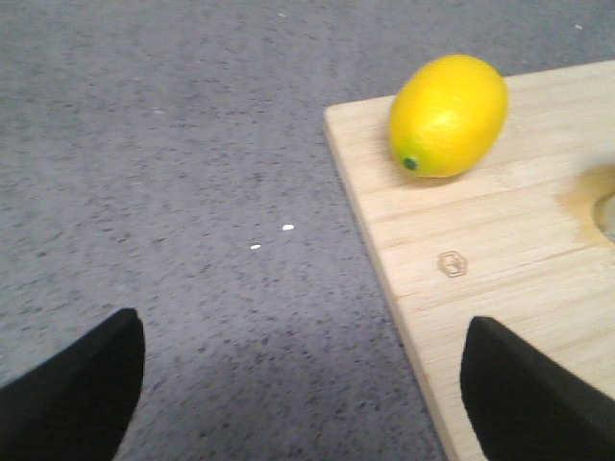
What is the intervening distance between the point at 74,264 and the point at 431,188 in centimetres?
22.3

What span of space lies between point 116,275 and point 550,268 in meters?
0.25

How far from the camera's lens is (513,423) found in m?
0.09

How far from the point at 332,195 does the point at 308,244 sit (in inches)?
1.62

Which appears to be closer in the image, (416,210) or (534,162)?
(416,210)

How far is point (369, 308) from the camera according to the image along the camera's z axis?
27.9 centimetres

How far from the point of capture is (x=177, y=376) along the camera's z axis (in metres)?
0.25

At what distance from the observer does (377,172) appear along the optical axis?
0.31 m

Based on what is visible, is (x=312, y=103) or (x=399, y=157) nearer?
(x=399, y=157)

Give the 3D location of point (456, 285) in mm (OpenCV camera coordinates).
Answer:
(84, 42, 270)

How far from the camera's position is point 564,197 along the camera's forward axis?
0.31m

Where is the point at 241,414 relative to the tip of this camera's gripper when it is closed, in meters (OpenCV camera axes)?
(-0.033, 0.071, 0.127)

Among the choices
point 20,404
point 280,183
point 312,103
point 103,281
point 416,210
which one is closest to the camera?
point 20,404

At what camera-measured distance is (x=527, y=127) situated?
1.124 feet

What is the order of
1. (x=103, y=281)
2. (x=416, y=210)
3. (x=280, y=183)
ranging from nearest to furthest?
(x=103, y=281) → (x=416, y=210) → (x=280, y=183)

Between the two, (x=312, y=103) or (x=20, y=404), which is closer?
(x=20, y=404)

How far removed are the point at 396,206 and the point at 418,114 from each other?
0.196ft

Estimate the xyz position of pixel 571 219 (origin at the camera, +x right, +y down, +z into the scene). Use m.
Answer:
(0.166, 0.005, 0.301)

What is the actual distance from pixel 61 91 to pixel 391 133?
243 mm

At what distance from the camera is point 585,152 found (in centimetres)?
33.3

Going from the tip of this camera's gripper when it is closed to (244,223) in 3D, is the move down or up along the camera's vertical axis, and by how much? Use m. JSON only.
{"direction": "up", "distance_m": 0.025}

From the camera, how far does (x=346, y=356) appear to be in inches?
10.35

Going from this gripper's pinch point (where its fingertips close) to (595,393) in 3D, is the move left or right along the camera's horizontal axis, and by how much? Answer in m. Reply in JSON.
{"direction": "right", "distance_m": 0.050}

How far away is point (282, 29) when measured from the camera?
1.339ft

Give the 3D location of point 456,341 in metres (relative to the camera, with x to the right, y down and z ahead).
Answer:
(0.079, 0.069, 0.252)

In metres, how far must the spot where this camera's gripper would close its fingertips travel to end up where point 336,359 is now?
0.15

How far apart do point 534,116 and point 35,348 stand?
1.160ft
